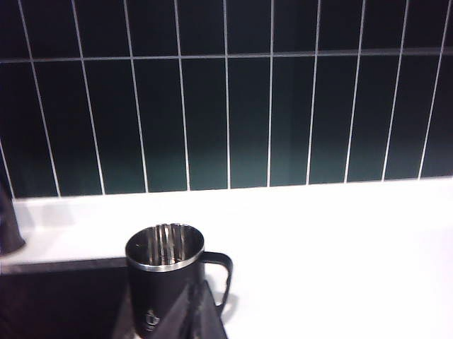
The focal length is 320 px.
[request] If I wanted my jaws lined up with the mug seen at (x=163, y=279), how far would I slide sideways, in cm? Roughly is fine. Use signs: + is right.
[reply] -6
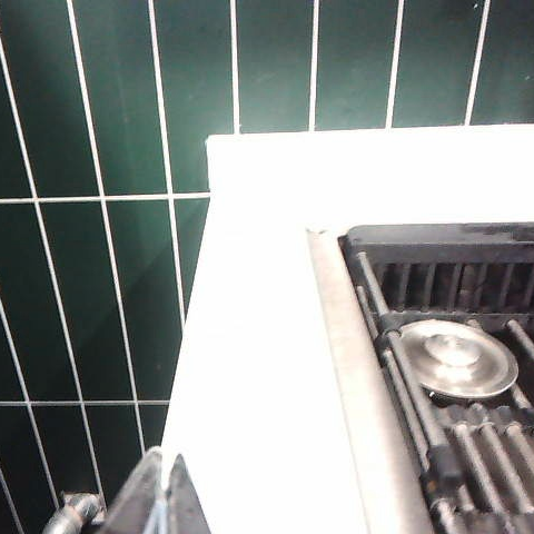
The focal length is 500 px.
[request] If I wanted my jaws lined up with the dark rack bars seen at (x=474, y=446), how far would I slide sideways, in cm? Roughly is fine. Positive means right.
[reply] 17
